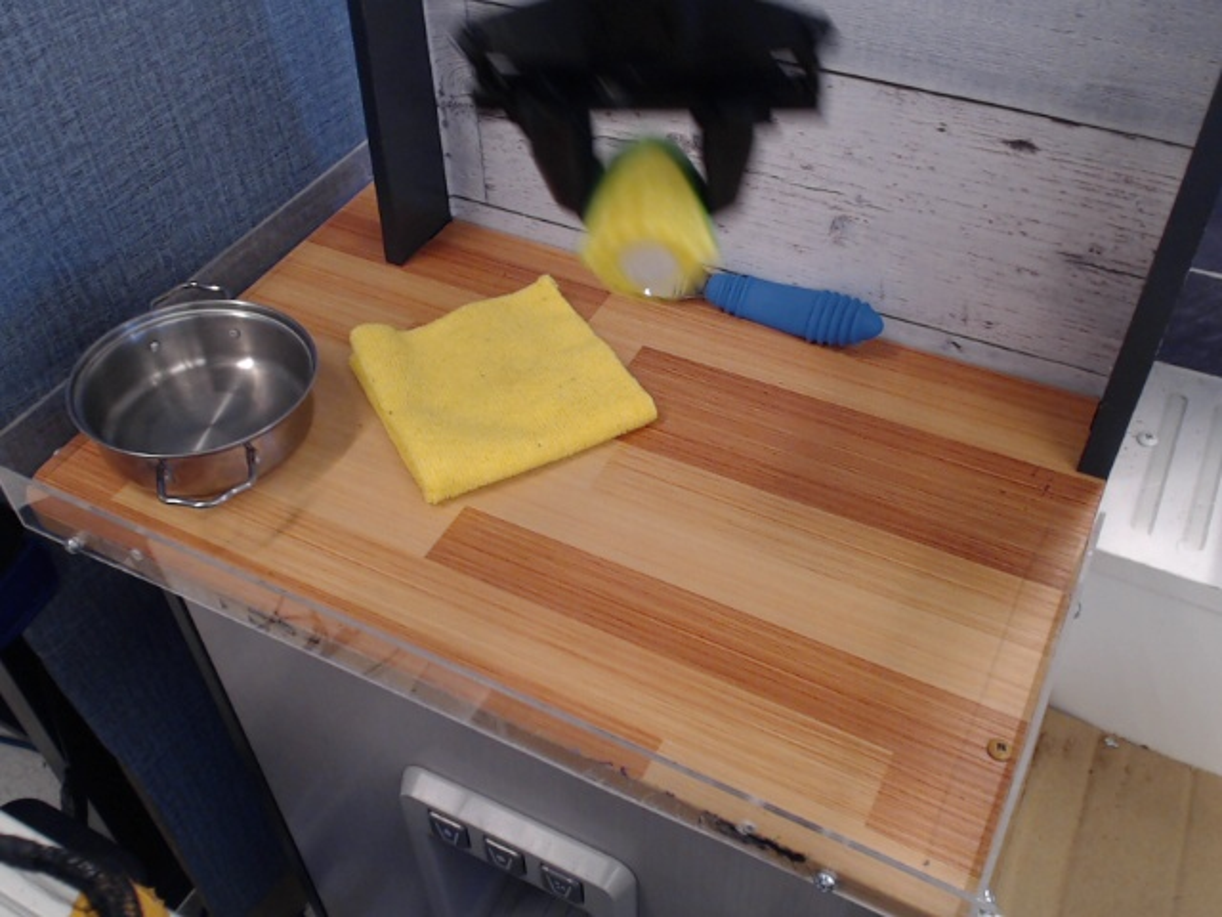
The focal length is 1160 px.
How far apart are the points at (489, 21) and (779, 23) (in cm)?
8.0
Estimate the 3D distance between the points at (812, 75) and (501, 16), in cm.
8.9
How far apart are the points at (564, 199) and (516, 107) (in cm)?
3.6
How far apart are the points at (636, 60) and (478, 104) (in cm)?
5.5
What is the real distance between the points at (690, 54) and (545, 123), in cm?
4.6
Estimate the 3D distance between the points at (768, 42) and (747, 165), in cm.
4.1
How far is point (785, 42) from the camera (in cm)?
31.2
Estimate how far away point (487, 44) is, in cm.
32.0
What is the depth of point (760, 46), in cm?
31.3
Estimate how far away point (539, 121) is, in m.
0.331
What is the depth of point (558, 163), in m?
0.348
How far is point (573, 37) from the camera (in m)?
0.319
